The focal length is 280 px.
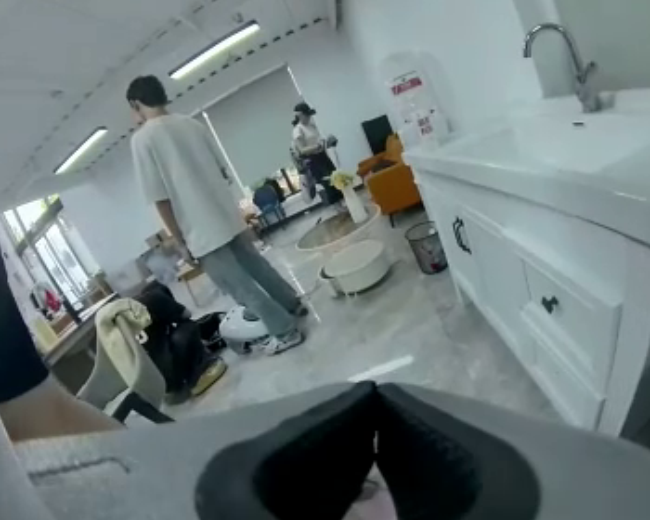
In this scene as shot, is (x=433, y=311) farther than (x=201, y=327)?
No

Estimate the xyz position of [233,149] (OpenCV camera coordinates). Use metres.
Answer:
(-1.682, -1.942, 4.791)

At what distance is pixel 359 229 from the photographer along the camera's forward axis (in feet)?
5.264

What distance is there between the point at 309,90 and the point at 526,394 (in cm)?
496.6

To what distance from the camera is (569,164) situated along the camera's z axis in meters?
0.527

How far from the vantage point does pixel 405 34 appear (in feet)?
5.400

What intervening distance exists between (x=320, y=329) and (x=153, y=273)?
4.974m

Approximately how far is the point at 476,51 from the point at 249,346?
2.142 metres

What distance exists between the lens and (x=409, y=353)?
1.189 metres

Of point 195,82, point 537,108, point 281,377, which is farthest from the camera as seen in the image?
point 195,82

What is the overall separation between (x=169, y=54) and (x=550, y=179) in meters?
4.069

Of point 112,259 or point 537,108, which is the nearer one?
point 537,108

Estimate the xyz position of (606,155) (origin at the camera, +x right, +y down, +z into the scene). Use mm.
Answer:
(671, -248, 449)

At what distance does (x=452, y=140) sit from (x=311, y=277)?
1.815 m

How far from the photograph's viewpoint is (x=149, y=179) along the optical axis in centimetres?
115.6

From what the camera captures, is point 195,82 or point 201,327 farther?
point 195,82

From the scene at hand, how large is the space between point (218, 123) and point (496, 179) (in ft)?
17.196

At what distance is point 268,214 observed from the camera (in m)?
5.222

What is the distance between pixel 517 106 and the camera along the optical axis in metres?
0.893

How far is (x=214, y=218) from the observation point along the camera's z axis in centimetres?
132.9

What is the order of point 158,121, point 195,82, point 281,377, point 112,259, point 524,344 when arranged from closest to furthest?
point 524,344 → point 158,121 → point 281,377 → point 195,82 → point 112,259

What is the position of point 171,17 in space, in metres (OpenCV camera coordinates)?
(-1.762, -2.535, 2.292)

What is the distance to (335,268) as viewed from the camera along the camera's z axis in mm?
1913
